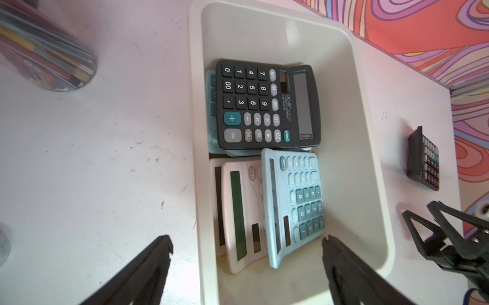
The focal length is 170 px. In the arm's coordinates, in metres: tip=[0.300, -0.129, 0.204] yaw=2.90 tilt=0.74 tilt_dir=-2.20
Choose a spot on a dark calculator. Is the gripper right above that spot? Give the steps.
Dark calculator: at (264, 105)
Where the gripper would land: (206, 207)
Offset right in the picture ≈ 0.065 m
Offset up in the picture ≈ 0.134 m
Picture right, in the arm's axes = (cos(yaw), sin(yaw)) = (cos(2.90), sin(2.90)) = (-0.971, 0.239)
Picture up, in the arm's axes = (-sin(yaw), cos(yaw)) = (-0.239, -0.971)
Move = offset right × picture right + offset up × picture up = 0.065 × (-0.971, 0.239) + 0.134 × (-0.239, -0.971) = (-0.095, -0.115) m
Goal = tip + move = (0.300, -0.129) + (-0.095, -0.115) = (0.205, -0.244) m
Length of the move = √((-0.095)² + (-0.115)²) = 0.149 m
Lined up (within 0.02 m)? 0.149 ≥ 0.02, so no
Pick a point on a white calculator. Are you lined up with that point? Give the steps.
White calculator: at (238, 211)
Where the gripper would land: (206, 207)
Offset right in the picture ≈ 0.030 m
Offset up in the picture ≈ 0.002 m
Picture right, in the arm's axes = (cos(yaw), sin(yaw)) = (cos(2.90), sin(2.90)) = (-0.971, 0.239)
Picture up, in the arm's axes = (-sin(yaw), cos(yaw)) = (-0.239, -0.971)
Move = offset right × picture right + offset up × picture up = 0.030 × (-0.971, 0.239) + 0.002 × (-0.239, -0.971) = (-0.030, 0.005) m
Goal = tip + move = (0.300, -0.129) + (-0.030, 0.005) = (0.270, -0.124) m
Length of the move = √((-0.030)² + 0.005²) = 0.030 m
Lined up (within 0.02 m)? 0.030 ≥ 0.02, so no
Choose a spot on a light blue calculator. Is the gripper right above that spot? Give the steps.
Light blue calculator: at (293, 206)
Where the gripper would land: (206, 207)
Offset right in the picture ≈ 0.102 m
Offset up in the picture ≈ 0.007 m
Picture right, in the arm's axes = (cos(yaw), sin(yaw)) = (cos(2.90), sin(2.90)) = (-0.971, 0.239)
Picture up, in the arm's axes = (-sin(yaw), cos(yaw)) = (-0.239, -0.971)
Move = offset right × picture right + offset up × picture up = 0.102 × (-0.971, 0.239) + 0.007 × (-0.239, -0.971) = (-0.101, 0.018) m
Goal = tip + move = (0.300, -0.129) + (-0.101, 0.018) = (0.199, -0.111) m
Length of the move = √((-0.101)² + 0.018²) = 0.103 m
Lined up (within 0.02 m)? 0.103 ≥ 0.02, so no
